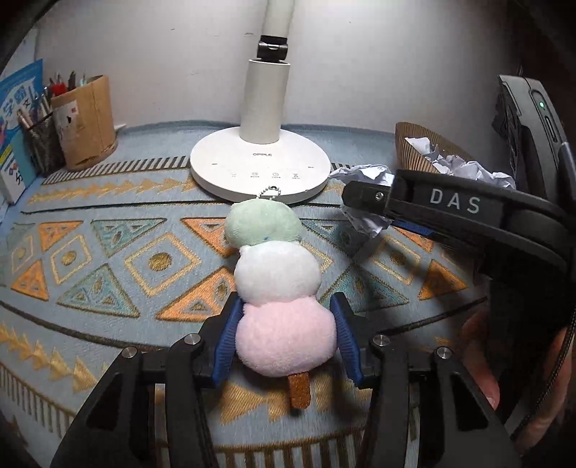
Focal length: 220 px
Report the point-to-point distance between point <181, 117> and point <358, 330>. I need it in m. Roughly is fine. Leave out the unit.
0.34
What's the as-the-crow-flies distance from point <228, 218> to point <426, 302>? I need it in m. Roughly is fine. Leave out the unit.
0.17
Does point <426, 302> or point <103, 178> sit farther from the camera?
point <103, 178>
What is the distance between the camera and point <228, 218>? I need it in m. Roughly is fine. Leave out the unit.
0.13
